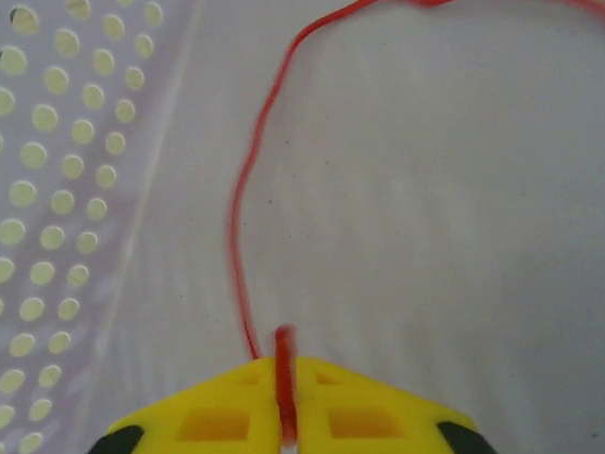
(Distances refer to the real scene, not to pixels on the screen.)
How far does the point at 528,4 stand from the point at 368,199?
0.243 ft

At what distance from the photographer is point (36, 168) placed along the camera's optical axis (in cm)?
15.4

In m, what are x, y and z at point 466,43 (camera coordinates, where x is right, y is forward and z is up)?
(0.051, 0.134, 0.057)

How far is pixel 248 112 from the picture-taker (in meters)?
0.172

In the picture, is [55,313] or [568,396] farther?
[55,313]

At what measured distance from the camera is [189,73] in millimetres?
192

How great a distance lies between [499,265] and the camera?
121 mm

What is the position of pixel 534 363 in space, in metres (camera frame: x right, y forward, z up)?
(0.060, 0.113, -0.035)

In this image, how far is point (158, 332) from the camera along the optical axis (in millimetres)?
179

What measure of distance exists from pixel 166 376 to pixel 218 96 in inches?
4.71

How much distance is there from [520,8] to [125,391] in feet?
0.673

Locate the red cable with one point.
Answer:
(235, 227)

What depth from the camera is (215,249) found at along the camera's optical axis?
0.560ft

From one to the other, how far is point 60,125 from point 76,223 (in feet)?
0.132

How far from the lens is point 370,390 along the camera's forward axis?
0.075 meters

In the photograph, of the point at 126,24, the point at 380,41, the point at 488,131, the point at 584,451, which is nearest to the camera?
the point at 584,451

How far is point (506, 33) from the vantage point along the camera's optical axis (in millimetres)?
128

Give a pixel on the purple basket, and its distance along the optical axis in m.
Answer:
(42, 174), 0.157 m

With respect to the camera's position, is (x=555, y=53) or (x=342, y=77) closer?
(x=555, y=53)
